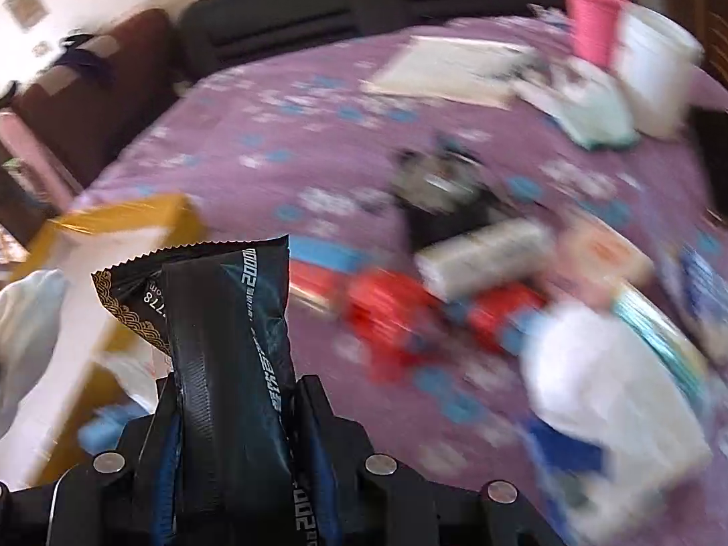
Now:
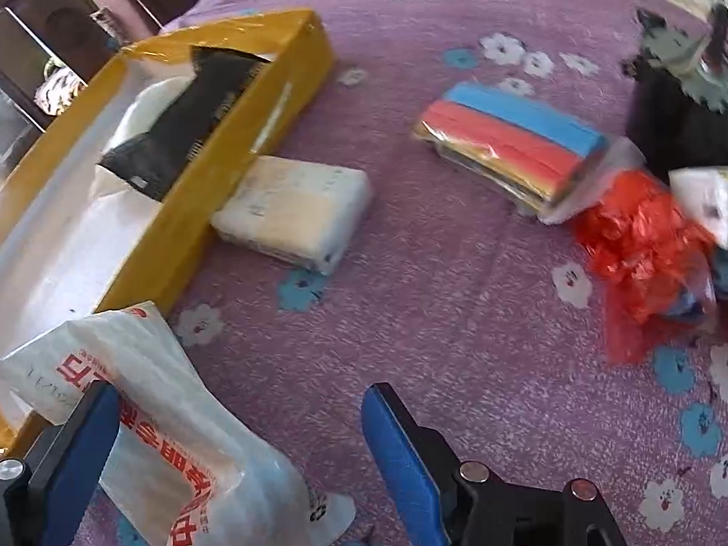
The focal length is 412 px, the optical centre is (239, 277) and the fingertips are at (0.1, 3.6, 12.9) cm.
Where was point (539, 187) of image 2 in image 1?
[317, 299]
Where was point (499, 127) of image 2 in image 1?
[294, 265]
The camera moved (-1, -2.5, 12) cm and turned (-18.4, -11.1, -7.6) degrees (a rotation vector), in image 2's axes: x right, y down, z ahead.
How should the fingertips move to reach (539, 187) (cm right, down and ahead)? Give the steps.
In image 1: (317, 299)
Lens distortion: too large to triangulate
Depth ~ 11.7 cm
Right of the camera ~ 10.8 cm
Down from the camera ~ -3.3 cm
From the fingertips = (right, down, depth) - fingertips = (10.8, -3.3, 11.7) - (0.1, 3.6, 12.9) = (10.7, -6.9, -1.2) cm
Would closing now pinch that exact spot? no
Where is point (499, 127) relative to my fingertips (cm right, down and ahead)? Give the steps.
In image 1: (294, 265)
Lens distortion: too large to triangulate
Depth ~ 13.8 cm
Right of the camera ~ 10.8 cm
Down from the camera ~ -6.2 cm
From the fingertips = (right, down, depth) - fingertips = (10.8, -6.2, 13.8) - (0.1, 3.6, 12.9) = (10.7, -9.8, 0.9) cm
Would closing now pinch that exact spot? no
